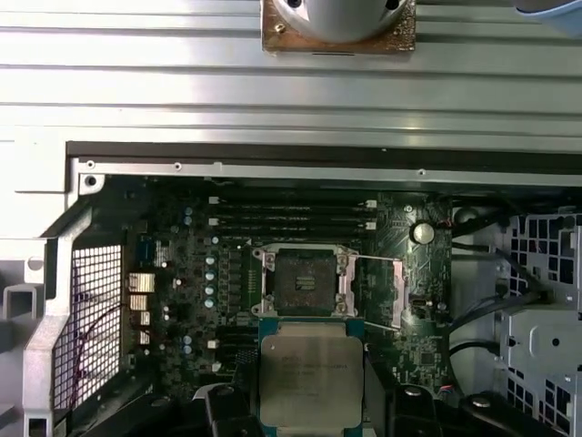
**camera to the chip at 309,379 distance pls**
roughly 149 millimetres

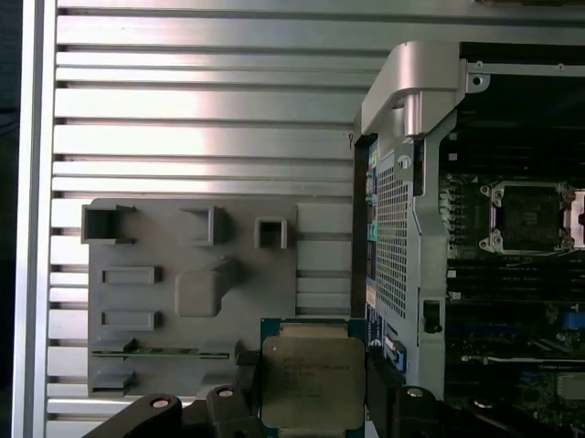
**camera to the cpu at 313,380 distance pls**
roughly 149 millimetres

